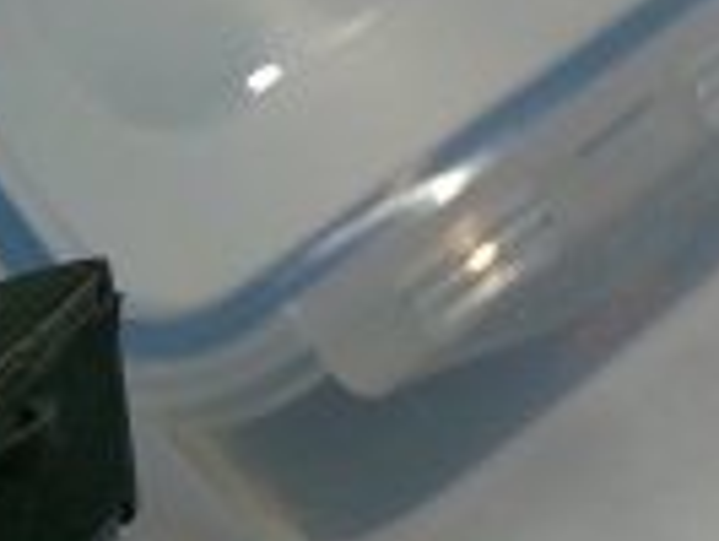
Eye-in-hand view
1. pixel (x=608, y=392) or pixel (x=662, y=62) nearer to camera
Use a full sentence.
When pixel (x=608, y=392) and pixel (x=662, y=62) are compared by distance to the camera, the closer is pixel (x=662, y=62).
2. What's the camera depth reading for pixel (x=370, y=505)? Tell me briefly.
The distance between the lens and pixel (x=370, y=505) is 0.174 meters.
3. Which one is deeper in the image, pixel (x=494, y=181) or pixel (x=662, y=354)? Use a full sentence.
Seen from the camera, of pixel (x=662, y=354) and pixel (x=494, y=181) the further one is pixel (x=662, y=354).
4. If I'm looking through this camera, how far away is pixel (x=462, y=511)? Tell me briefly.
The camera depth at pixel (x=462, y=511) is 0.177 meters.
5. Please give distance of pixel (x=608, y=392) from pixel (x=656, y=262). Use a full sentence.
Taking depth into account, pixel (x=608, y=392) and pixel (x=656, y=262) are 0.022 meters apart.
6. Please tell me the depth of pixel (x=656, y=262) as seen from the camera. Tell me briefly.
The depth of pixel (x=656, y=262) is 0.181 meters.
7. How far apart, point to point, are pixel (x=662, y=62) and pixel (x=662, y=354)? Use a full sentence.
A straight line from pixel (x=662, y=62) to pixel (x=662, y=354) would be 0.063 meters long.
